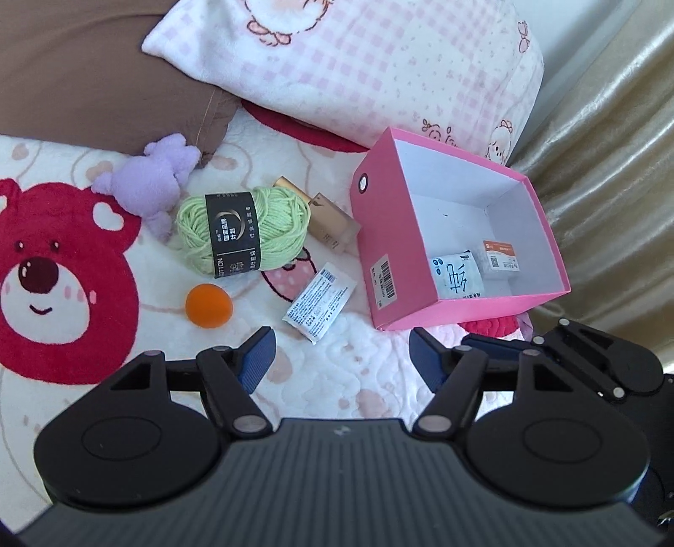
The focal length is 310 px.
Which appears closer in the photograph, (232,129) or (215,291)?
(215,291)

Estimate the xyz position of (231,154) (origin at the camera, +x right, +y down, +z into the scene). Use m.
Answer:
(-0.131, -0.127, 0.350)

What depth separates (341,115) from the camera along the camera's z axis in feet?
1.243

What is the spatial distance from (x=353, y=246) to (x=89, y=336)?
30.4cm

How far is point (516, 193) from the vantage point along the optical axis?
0.457m

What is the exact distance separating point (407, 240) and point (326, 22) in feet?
0.837

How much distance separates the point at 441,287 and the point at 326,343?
0.157 meters

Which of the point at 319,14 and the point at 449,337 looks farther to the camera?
the point at 449,337

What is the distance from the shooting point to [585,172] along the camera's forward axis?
21.88 inches

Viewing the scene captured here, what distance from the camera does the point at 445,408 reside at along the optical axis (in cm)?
6.5

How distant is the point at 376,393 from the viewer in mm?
300

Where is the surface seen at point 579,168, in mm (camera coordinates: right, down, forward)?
(587, -224, 585)

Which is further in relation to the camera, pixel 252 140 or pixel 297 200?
pixel 252 140

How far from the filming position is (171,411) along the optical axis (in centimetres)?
5.9

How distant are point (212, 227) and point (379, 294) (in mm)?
179

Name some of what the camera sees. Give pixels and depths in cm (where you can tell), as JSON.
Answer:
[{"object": "small orange-white carton", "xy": [501, 259], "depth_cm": 43.3}, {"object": "pink box", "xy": [379, 236], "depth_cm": 33.1}, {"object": "brown pillow", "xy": [105, 76], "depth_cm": 22.2}, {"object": "gold curtain", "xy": [611, 147]}, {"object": "pink checked pillow", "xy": [379, 63], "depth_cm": 35.1}, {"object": "purple plush", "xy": [152, 185], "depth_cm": 26.1}]

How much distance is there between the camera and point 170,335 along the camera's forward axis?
0.246 meters

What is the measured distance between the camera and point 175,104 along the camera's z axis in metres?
0.277
